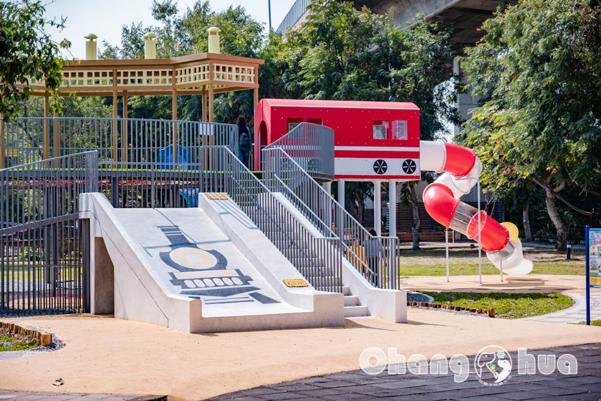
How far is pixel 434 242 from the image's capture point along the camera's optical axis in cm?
4903

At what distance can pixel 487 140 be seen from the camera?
34844 millimetres

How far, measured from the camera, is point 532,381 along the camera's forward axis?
7.43m

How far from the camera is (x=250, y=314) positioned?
11.7 metres

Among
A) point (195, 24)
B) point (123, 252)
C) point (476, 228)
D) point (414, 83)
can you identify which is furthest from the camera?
point (195, 24)

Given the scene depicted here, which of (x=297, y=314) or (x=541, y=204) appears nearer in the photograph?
(x=297, y=314)

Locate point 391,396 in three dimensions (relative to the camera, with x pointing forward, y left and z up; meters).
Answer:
(6.80, -0.85, -1.83)

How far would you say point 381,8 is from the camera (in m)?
44.5

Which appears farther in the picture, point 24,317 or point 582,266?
point 582,266

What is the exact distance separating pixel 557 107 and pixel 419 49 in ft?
41.1

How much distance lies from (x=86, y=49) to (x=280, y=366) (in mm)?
18308

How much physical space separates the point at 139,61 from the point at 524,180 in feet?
70.0

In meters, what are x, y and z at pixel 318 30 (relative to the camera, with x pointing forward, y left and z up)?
(39.91, -0.98, 9.31)

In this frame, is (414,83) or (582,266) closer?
(582,266)

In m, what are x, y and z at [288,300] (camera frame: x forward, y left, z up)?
(12.84, 0.22, -1.76)

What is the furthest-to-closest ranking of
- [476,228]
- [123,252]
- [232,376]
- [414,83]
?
[414,83] > [476,228] > [123,252] > [232,376]

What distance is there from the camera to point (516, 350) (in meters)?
9.52

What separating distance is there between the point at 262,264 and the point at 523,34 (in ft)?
64.2

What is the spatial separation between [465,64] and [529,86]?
9814 millimetres

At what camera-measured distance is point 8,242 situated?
49.6 feet

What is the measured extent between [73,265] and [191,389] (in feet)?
30.4

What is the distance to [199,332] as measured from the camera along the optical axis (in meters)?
11.3

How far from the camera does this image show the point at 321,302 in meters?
12.1
